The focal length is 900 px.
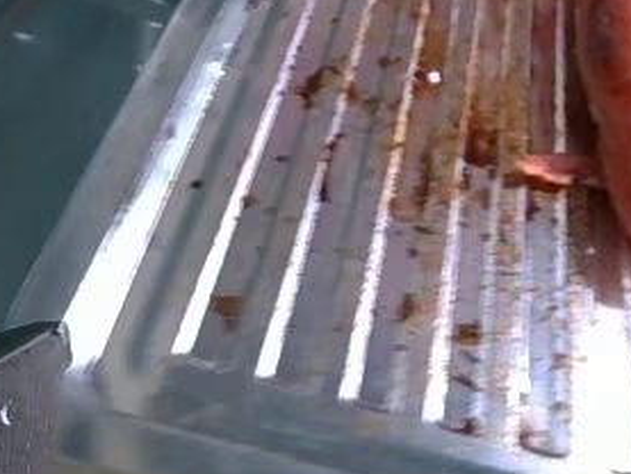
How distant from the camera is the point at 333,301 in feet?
0.536

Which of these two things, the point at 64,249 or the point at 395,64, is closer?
the point at 64,249

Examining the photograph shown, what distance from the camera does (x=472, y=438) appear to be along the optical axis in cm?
14.8

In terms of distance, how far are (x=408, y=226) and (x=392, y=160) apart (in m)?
0.018

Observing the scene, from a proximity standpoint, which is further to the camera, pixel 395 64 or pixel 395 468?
pixel 395 64

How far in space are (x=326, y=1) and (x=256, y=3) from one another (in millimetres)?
19

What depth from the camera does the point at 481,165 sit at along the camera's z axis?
0.642ft

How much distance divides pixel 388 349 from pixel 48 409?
0.250 feet

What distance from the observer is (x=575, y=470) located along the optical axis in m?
0.147

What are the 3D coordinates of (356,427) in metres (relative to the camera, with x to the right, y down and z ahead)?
(0.007, 0.031, 0.146)

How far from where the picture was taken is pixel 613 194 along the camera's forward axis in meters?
0.188

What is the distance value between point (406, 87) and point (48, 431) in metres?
0.136

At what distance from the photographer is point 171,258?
0.534 ft

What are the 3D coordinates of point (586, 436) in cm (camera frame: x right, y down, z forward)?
(4.7, 3.4, 15.3)

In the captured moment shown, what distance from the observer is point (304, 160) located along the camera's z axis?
0.186 metres

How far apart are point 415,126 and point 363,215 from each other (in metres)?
0.031

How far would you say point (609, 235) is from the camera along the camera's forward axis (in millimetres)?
188

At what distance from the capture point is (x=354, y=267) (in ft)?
0.557

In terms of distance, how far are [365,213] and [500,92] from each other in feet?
0.181

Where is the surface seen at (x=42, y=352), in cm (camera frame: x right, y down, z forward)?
(-2.9, 1.2, 9.5)
